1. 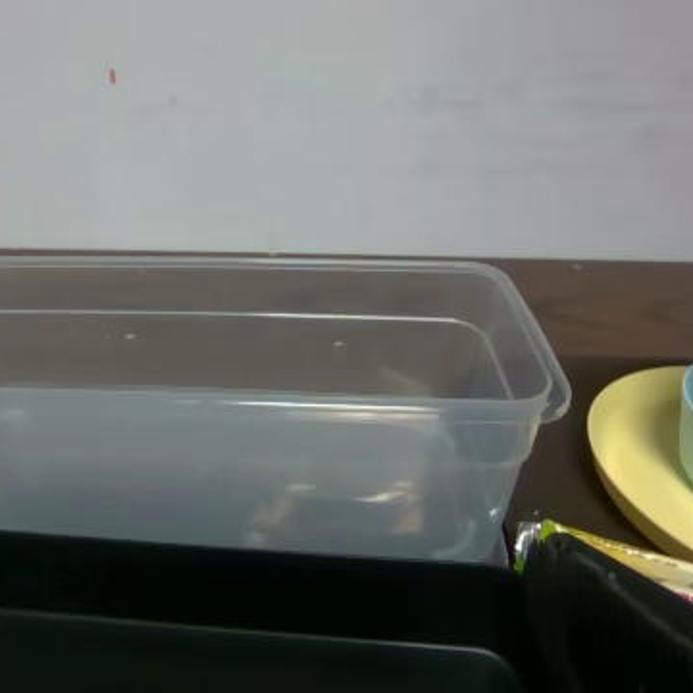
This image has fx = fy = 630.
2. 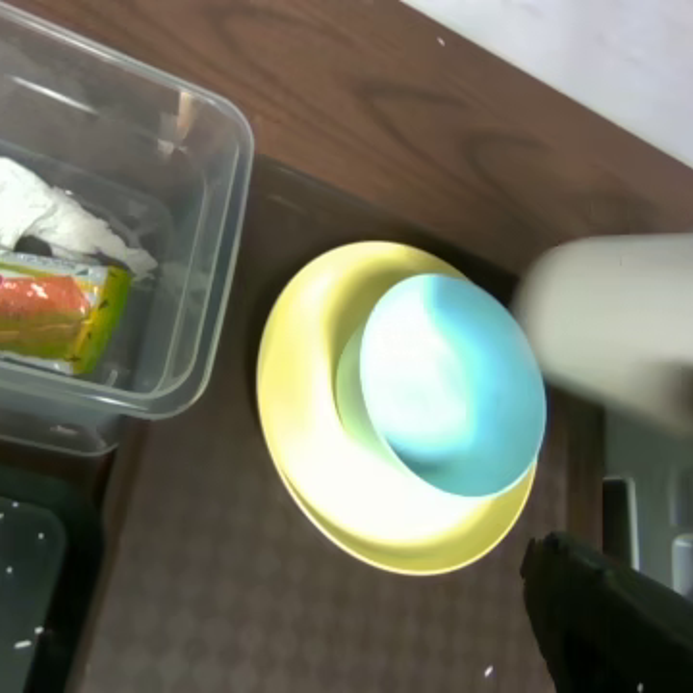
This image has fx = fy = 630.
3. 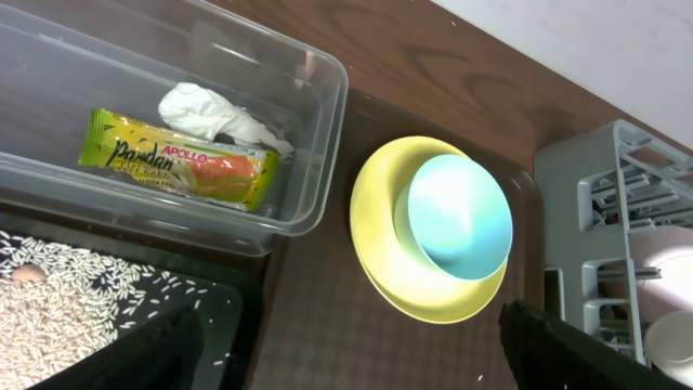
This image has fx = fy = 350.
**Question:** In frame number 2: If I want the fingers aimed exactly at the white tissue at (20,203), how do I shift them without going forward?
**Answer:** 10.5 cm to the left and 0.8 cm up.

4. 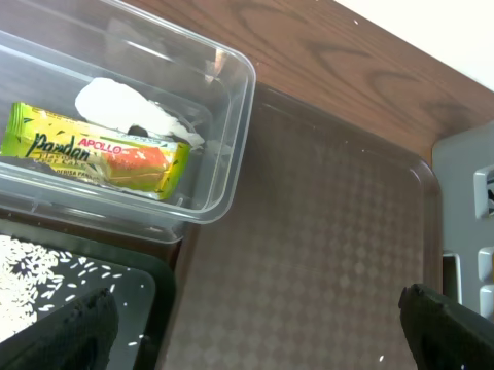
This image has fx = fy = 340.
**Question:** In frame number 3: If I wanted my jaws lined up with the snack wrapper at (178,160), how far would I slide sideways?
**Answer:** 13.3 cm to the left.

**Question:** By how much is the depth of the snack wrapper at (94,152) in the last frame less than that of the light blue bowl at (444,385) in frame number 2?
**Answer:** 10.4 cm.

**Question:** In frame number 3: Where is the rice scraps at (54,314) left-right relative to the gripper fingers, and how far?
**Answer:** 19.5 cm to the left.

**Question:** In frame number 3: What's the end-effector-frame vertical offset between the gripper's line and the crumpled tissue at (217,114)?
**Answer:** 0.8 cm up.

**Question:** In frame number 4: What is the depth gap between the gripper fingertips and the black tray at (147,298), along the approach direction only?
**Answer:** Approx. 13.2 cm.

